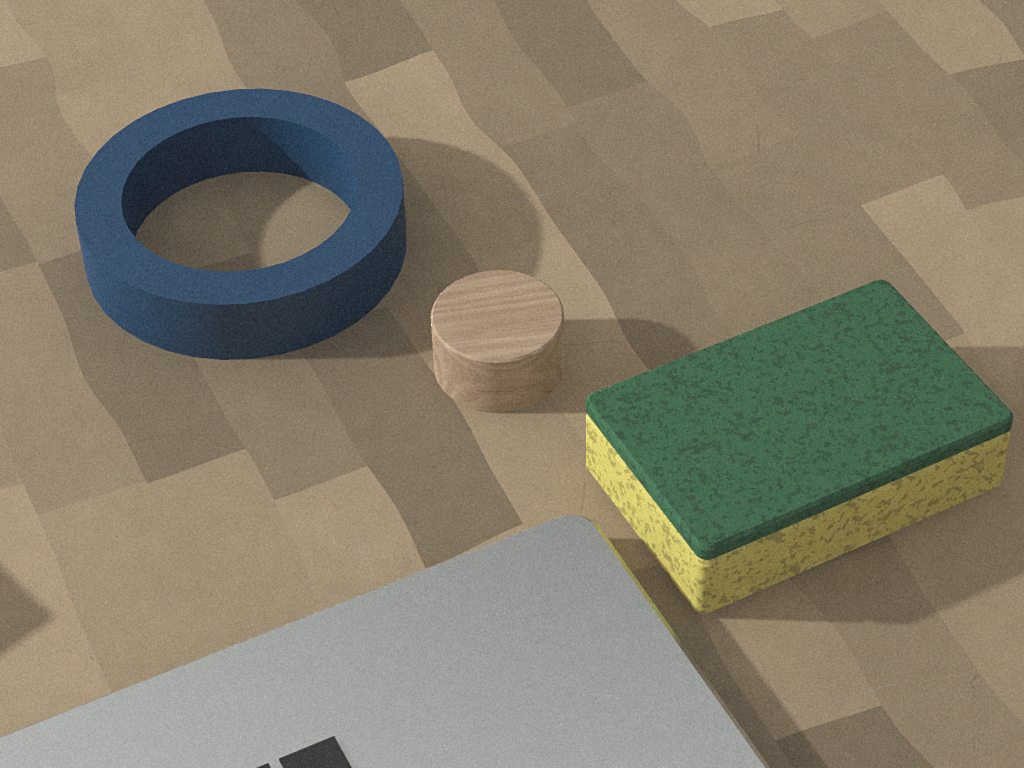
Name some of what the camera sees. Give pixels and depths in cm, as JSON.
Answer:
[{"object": "cylinder", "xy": [498, 340], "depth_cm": 74.3}, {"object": "sponge", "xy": [795, 443], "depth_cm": 70.0}]

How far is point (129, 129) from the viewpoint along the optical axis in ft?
2.673

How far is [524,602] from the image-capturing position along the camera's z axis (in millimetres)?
684

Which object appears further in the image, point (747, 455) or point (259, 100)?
point (259, 100)

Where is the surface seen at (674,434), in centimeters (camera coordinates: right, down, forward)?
(4.7, 1.4, 70.3)

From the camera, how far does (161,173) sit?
2.683ft

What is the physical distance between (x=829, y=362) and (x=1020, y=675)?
0.356 feet

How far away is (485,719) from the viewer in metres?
0.656

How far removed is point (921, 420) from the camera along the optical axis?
70.5 centimetres

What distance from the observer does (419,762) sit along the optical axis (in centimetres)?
64.7

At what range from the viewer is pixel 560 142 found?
2.764 feet

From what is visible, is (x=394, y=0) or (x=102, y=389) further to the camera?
(x=394, y=0)

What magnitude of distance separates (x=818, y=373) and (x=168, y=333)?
204 millimetres

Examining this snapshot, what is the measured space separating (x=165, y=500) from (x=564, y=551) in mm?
123

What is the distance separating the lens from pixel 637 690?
2.171 ft

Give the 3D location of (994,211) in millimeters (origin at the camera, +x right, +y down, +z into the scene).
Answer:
(160, -57, 813)

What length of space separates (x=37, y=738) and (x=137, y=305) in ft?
0.537

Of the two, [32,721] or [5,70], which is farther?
[5,70]
